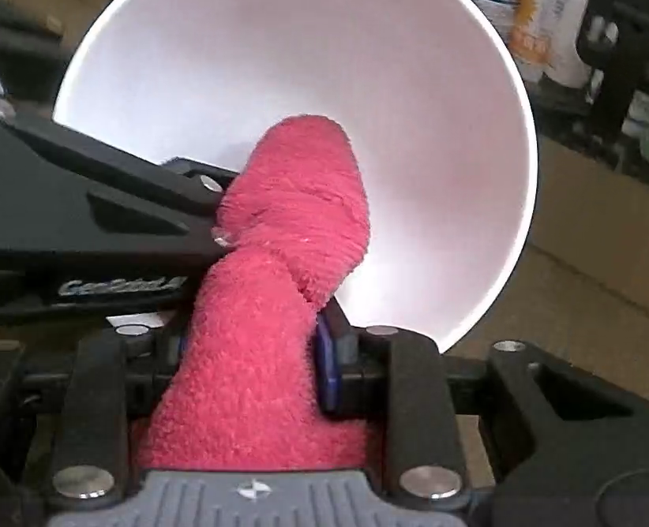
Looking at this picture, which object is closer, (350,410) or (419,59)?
(350,410)

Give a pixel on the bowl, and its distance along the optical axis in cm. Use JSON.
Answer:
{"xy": [302, 53], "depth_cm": 17.1}

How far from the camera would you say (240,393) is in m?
0.090

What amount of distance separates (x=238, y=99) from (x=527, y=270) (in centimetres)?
12.5

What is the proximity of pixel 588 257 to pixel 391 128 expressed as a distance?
0.110 meters

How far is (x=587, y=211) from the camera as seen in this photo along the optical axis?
25.5 centimetres

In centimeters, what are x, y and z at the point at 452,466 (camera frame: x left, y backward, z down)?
(-1.5, -6.7, 2.4)

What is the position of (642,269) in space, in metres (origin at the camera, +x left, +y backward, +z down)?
(-0.134, -0.229, 0.006)

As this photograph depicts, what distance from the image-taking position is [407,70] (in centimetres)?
16.7

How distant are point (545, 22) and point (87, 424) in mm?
374

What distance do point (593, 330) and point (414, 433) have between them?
0.153 m

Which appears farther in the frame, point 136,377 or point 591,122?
point 591,122

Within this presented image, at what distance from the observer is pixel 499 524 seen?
5.6 cm

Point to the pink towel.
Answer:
(279, 274)

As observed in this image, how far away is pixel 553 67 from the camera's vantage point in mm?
355

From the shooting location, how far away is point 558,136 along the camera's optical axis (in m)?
0.313

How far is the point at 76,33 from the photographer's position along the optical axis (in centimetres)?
33.7

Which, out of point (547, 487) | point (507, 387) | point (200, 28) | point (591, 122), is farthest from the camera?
point (591, 122)

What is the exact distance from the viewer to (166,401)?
0.298 feet
